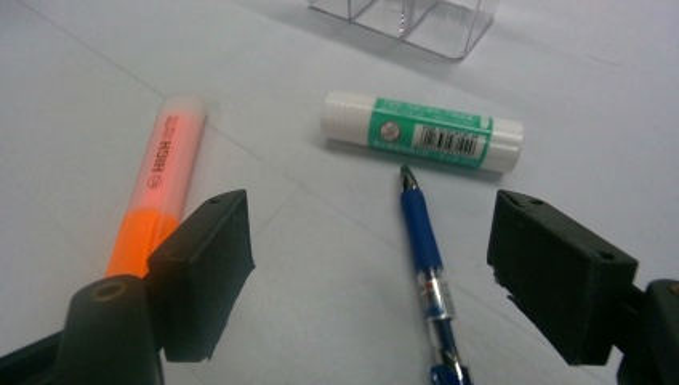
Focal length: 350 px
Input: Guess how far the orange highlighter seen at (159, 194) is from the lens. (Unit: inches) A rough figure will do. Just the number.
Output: 7
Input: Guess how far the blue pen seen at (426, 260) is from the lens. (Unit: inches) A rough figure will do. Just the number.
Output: 6
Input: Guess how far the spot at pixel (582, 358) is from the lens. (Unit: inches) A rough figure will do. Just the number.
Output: 3
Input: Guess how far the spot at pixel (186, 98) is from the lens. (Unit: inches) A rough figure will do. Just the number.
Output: 8
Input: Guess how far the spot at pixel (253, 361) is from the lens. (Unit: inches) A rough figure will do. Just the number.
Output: 5
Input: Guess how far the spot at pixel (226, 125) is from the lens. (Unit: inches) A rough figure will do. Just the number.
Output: 8
